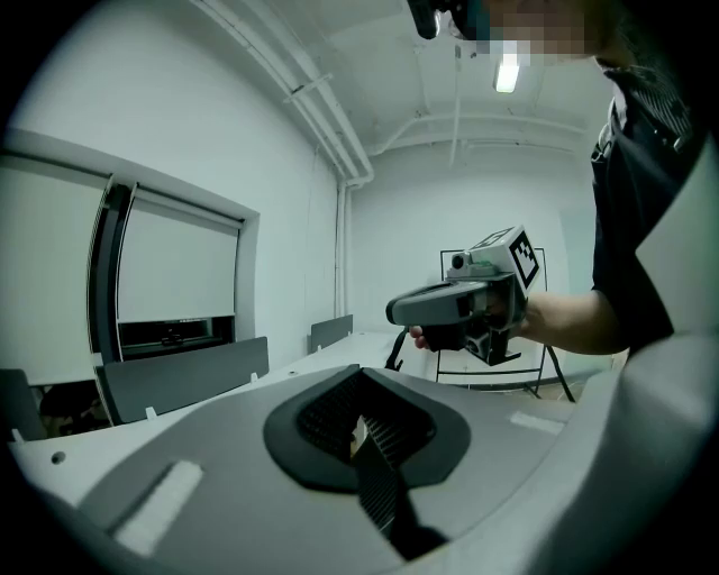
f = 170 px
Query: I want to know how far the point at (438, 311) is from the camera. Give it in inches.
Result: 5.8 inches
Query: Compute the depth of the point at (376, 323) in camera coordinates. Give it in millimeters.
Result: 2099 millimeters
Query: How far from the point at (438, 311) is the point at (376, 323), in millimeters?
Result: 2017 millimeters
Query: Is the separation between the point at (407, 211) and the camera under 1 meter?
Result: no
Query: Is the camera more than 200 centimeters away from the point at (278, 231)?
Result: no
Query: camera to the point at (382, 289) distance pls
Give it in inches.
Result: 83.0 inches
